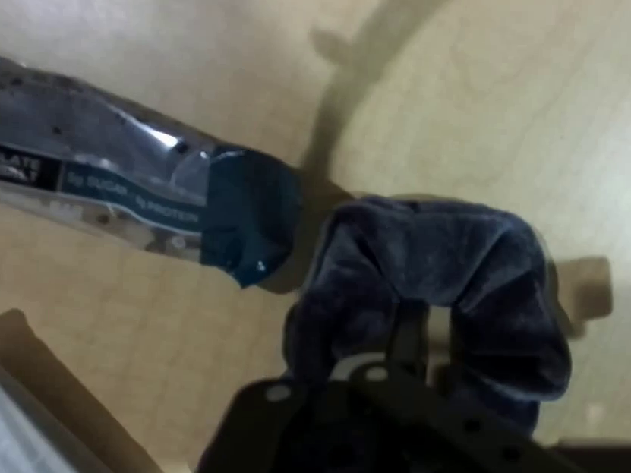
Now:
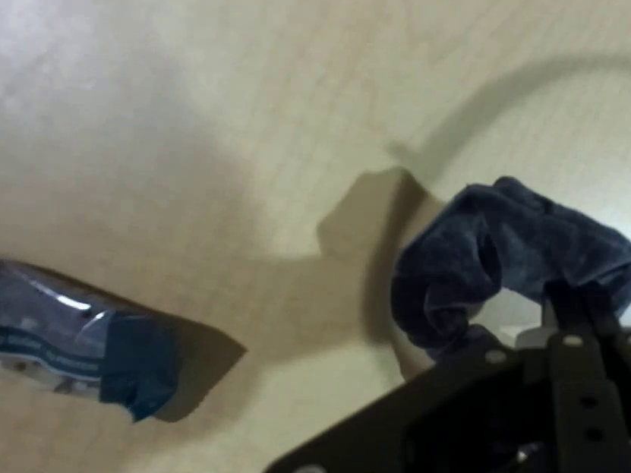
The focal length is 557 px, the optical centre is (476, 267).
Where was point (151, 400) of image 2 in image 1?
[259, 263]
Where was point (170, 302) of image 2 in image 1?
[275, 145]
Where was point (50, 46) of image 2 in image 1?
out of view
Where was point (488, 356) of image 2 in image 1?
on the gripper
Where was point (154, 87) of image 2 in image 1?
out of view
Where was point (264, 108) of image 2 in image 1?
out of view
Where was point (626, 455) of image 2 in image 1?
on the gripper
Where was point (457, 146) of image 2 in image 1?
out of view
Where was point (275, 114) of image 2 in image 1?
out of view
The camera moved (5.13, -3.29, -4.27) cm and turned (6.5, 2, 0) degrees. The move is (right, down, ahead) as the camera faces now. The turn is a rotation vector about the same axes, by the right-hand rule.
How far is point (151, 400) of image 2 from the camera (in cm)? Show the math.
Same point in image 1: (259, 263)
Lens distortion: small
Corrected for the turn = (259, 263) rotated by (-6.5, -2, 0) degrees = (235, 327)
Parallax in x = 235 − 151 = 84 px
Pixels from centre = 235 − 476 = -241 px
Depth = (focal length × move right − pixels from centre × move ahead) ÷ parallax = (557 × 5.13 − (-241) × (-4.27)) ÷ 84 = (2857.41 − 1029.07) ÷ 84 = 1828.34 ÷ 84 = 21.8 cm
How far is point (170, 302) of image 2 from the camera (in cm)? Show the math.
Same point in image 1: (275, 145)
Lens distortion: small
Corrected for the turn = (275, 145) rotated by (-6.5, -2, 0) degrees = (257, 209)
Parallax in y = 209 − 302 = -93 px
Pixels from centre = 209 − 267 = -58 px
Depth = (focal length × move down − pixels from centre × move ahead) ÷ parallax = (557 × (-3.29) − (-58) × (-4.27)) ÷ (-93) = (-1832.53 − 247.66) ÷ (-93) = -2080.19 ÷ (-93) = 22.4 cm
